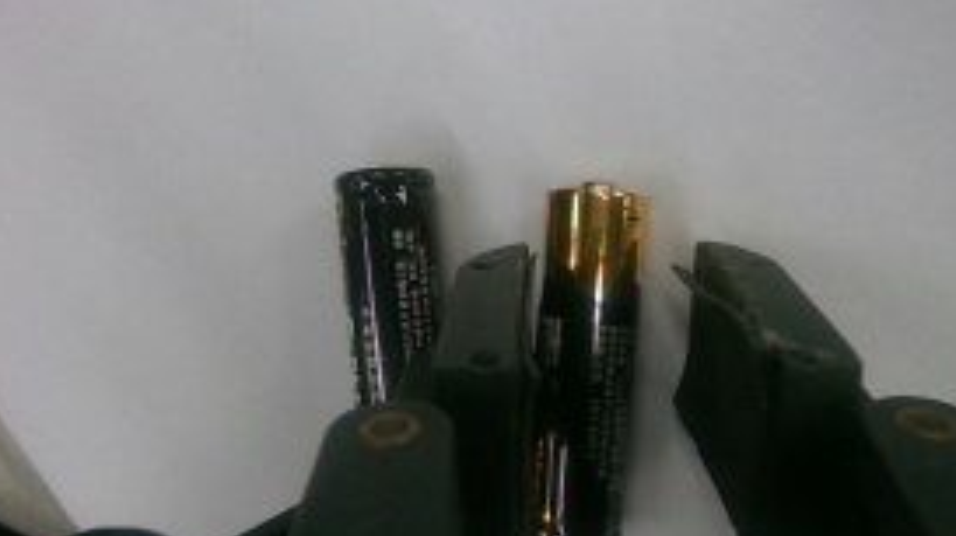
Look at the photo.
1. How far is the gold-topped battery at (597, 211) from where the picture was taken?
9.2 cm
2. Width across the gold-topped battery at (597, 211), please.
1.2 cm
